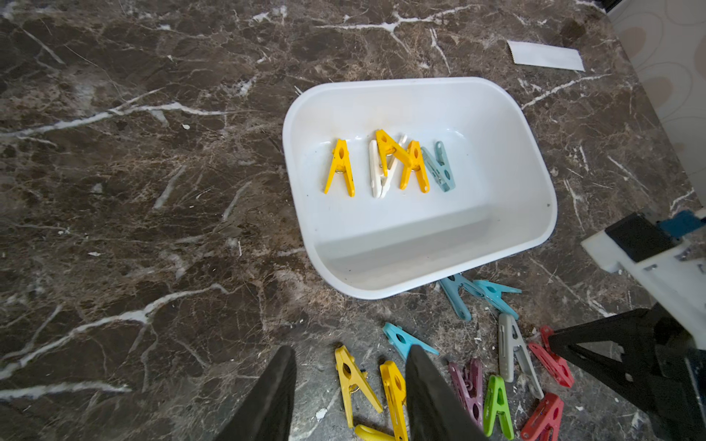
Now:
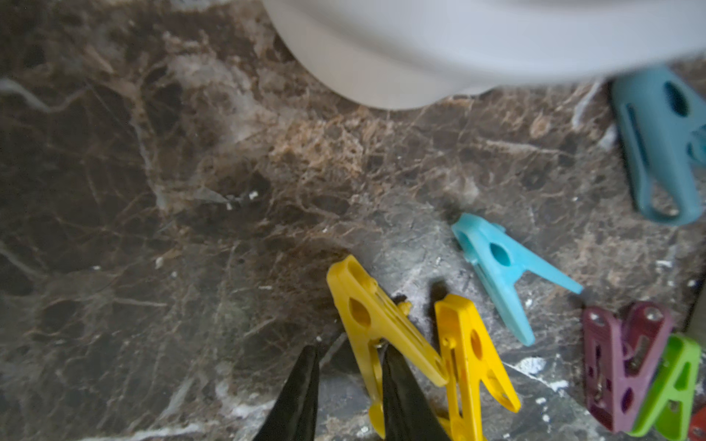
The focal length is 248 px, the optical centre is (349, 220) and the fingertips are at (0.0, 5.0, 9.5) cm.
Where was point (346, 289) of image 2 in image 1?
[342, 359]
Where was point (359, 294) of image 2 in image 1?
[347, 361]
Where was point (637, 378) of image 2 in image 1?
[476, 398]
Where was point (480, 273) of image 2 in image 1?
[396, 349]
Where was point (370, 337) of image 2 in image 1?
[349, 384]
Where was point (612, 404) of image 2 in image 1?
[469, 413]
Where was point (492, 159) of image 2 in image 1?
[394, 298]
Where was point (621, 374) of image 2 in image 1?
[468, 396]
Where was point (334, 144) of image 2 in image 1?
[333, 297]
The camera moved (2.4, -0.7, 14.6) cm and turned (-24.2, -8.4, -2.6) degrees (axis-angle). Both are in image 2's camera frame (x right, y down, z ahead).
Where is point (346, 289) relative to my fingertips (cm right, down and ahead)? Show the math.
Same point in image 1: (342, 359)
Lens distortion: small, but non-square pixels can throw off triangulation
Estimated depth ≈ 8.3 cm
Right of the camera = (x - centre x) * depth / focal length = (346 - 349) * 8.3 / 248 = -0.1 cm
Down from the camera = (y - centre y) * depth / focal length = (289 - 220) * 8.3 / 248 = 2.3 cm
From the fingertips = (right, down, depth) - fingertips = (-0.1, 2.3, 8.3) - (0.0, 5.0, 9.5) = (-0.1, -2.7, -1.2) cm
Is that point where the fingertips would close? no
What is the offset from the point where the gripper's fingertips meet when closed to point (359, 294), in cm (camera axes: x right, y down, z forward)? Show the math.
Same point in image 1: (347, 361)
Lens distortion: small, but non-square pixels can throw off triangulation
Estimated depth ≈ 8.3 cm
Right of the camera ≈ 0.3 cm
Down from the camera ≈ 2.3 cm
From the fingertips = (right, down, depth) - fingertips = (0.3, 2.3, 8.3) - (0.0, 5.0, 9.5) = (0.3, -2.7, -1.2) cm
Is that point where the fingertips would close? no
